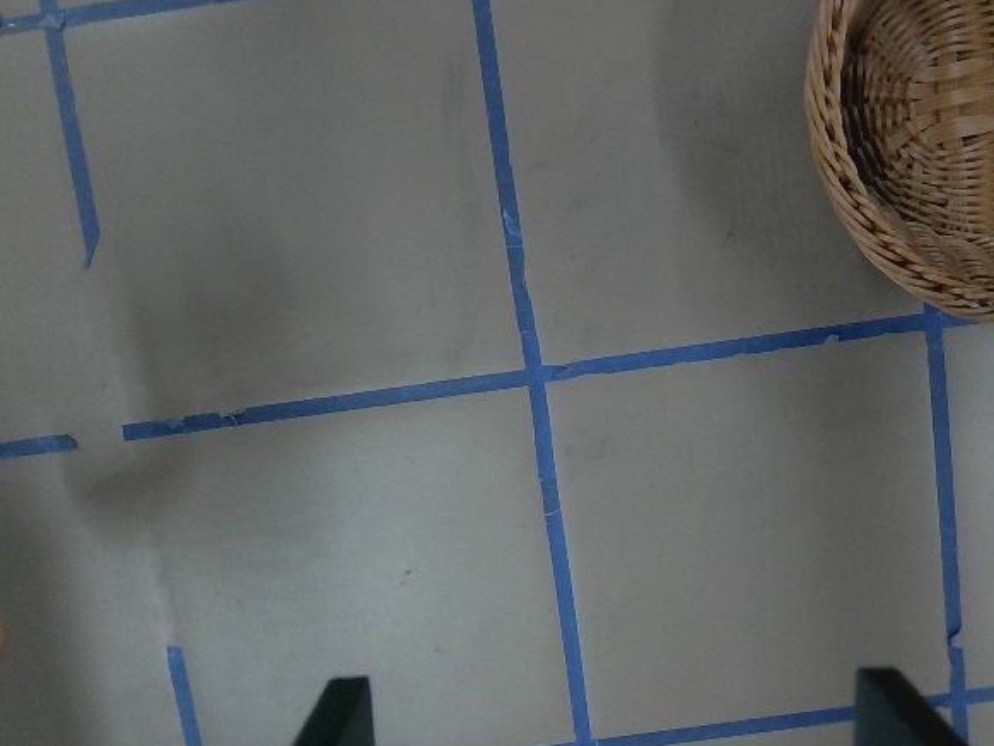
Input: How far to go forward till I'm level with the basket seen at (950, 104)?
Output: 29.7 cm
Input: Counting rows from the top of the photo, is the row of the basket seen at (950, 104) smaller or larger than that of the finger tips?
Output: Smaller
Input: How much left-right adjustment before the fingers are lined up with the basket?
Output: Right: 20.6 cm
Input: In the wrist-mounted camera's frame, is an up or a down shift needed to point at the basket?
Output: Up
